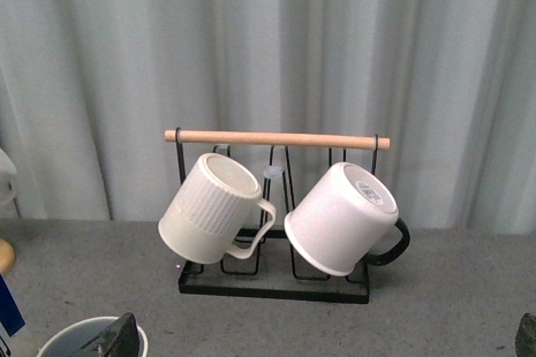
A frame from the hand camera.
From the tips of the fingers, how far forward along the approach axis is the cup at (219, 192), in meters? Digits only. 0.334
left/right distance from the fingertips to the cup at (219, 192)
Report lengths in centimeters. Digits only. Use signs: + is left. 7.0
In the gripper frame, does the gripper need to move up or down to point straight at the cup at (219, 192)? down
